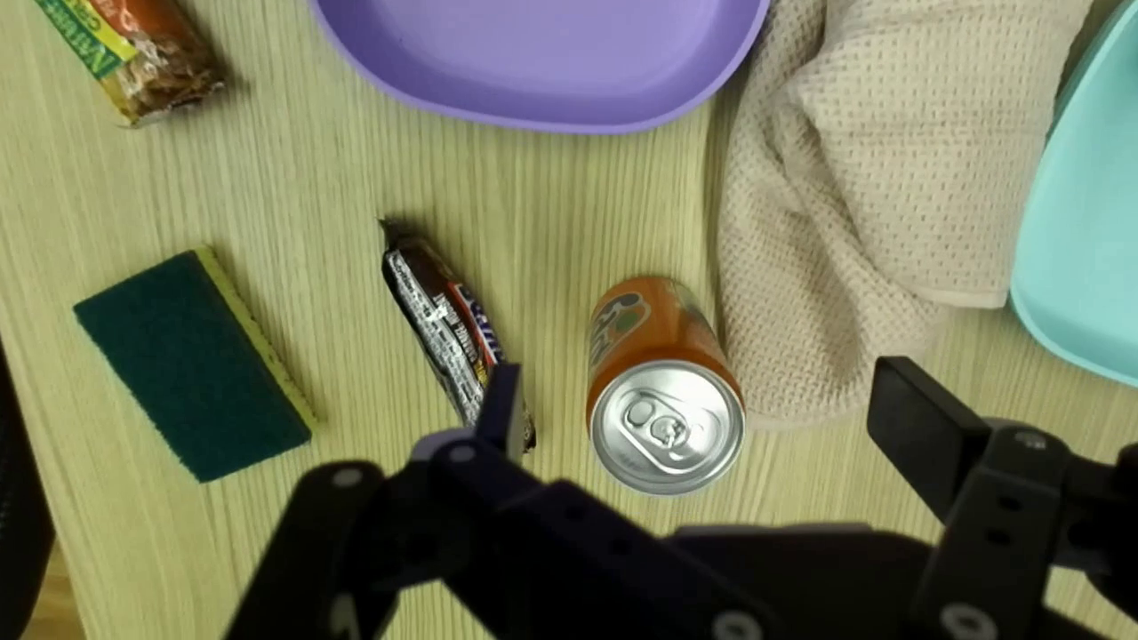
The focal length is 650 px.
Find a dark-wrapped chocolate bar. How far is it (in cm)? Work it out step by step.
Pixel: (452, 328)
Edge pixels: (414, 330), (474, 298)
Span in pixels = √((474 − 414)² + (330 − 298)²) = 68 px
Real span ≈ 3.1 cm
Depth = focal length × real span / span in pixels = 650 × 3.1 / 68 = 29.6 cm
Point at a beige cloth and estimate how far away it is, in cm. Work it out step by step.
Pixel: (826, 205)
Edge pixels: (723, 152), (1015, 237)
Span in pixels = √((1015 − 723)² + (237 − 152)²) = 304 px
Real span ≈ 11.8 cm
Depth = focal length × real span / span in pixels = 650 × 11.8 / 304 = 25.2 cm
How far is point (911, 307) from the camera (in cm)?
26.6
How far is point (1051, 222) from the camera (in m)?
0.295
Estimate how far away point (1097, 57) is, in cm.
24.9
